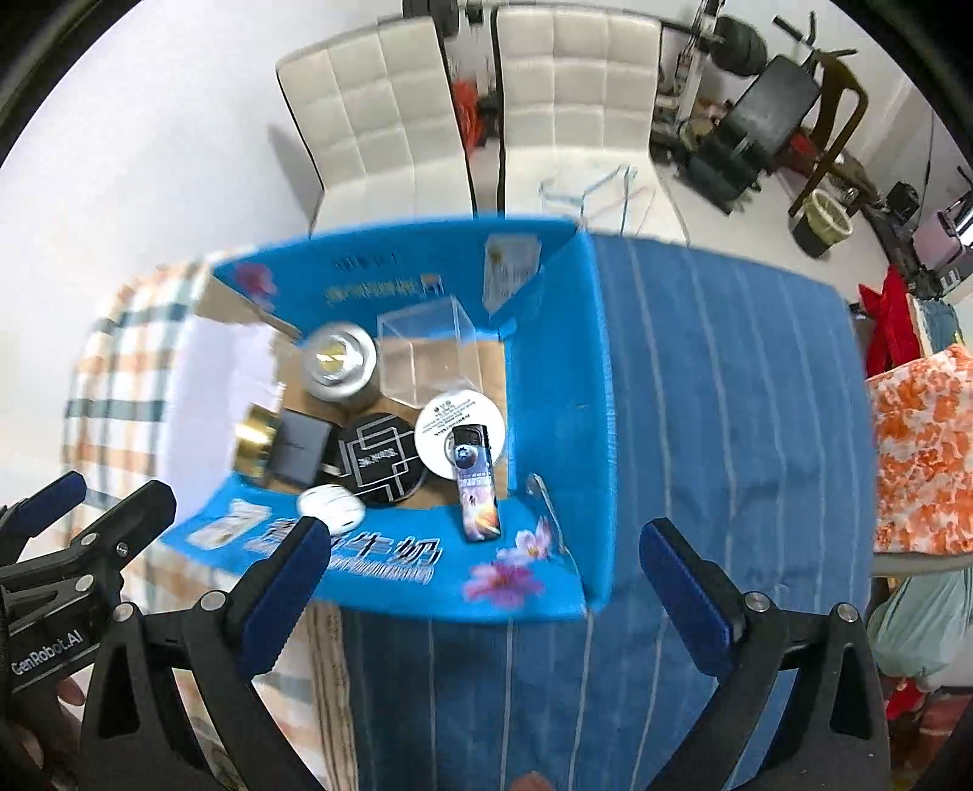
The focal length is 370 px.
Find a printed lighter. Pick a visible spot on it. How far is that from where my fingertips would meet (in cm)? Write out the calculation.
Where the fingertips would meet: pixel (485, 516), depth ≈ 12.9 cm
Printed lighter: pixel (478, 486), depth ≈ 25.2 cm
Ahead = object depth - fingertip depth = 25.2 - 12.9 = 12.3 cm
Right of the fingertips ≈ -0.4 cm
Down from the fingertips ≈ 1.3 cm
Distance = √(ahead² + right² + down²) = √(12.3² + (-0.4)² + 1.3²) = 12.4 cm
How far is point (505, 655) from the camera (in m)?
0.268
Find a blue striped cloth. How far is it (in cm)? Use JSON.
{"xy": [730, 395], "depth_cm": 30.3}
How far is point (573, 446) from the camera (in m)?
0.228
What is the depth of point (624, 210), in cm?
72.5
